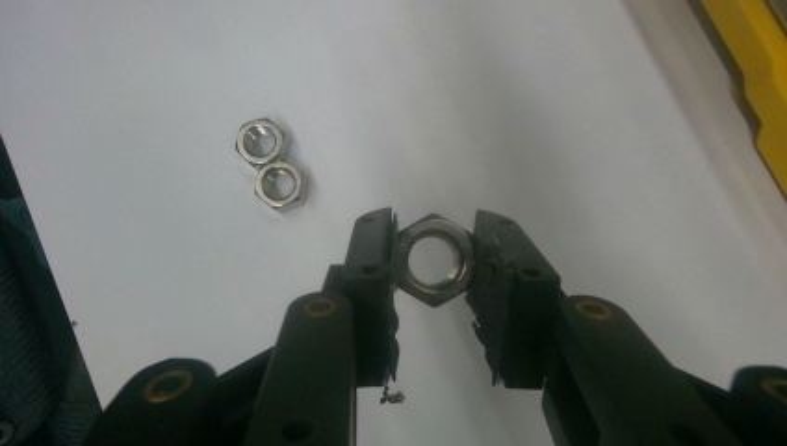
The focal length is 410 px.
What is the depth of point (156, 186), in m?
0.19
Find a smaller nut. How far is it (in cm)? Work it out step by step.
Pixel: (283, 199)
Endpoints: (263, 167), (298, 203)
Size in pixels = sqrt((298 - 263)^2 + (203 - 167)^2) = 50 px
Physical size: about 2.4 cm
Depth = focal length * physical size / size in pixels = 410 * 2.4 / 50 = 19.7 cm
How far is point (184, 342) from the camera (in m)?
0.18
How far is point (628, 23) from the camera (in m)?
0.20
